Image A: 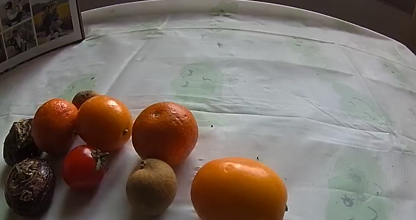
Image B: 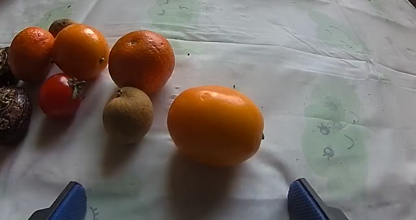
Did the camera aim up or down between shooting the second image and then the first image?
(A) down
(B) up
B

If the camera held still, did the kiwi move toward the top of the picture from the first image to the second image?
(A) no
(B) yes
B

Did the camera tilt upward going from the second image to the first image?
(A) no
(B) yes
B

